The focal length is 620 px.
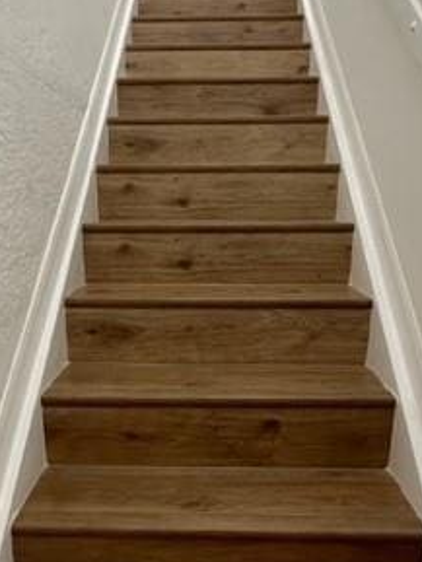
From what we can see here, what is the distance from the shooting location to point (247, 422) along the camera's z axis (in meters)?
1.33

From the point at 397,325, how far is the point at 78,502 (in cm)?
77

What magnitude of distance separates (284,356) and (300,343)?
0.05 metres

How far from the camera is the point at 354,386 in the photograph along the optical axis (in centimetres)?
138

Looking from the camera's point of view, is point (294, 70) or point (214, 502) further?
point (294, 70)

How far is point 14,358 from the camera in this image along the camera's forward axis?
124 cm

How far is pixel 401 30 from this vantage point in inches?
48.1

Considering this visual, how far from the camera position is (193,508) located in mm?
1193

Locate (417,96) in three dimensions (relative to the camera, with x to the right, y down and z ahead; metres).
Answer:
(0.41, -0.37, 1.26)

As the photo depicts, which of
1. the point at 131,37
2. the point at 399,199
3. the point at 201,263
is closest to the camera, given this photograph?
the point at 399,199

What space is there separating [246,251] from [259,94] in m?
0.73

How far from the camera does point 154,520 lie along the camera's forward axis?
115cm

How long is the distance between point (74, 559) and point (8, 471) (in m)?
0.21

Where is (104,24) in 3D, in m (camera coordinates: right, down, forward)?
(-0.37, -0.89, 2.17)

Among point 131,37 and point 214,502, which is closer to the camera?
point 214,502

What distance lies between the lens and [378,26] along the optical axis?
1.55m

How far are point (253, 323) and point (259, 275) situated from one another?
0.21 meters

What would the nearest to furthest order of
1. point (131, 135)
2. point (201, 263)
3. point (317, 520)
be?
point (317, 520) < point (201, 263) < point (131, 135)

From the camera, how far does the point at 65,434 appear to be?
4.40ft

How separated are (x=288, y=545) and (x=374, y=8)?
128 cm

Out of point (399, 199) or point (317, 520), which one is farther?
point (399, 199)

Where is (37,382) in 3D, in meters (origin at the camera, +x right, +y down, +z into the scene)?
(-0.37, 0.22, 1.32)

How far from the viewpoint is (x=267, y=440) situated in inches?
52.4
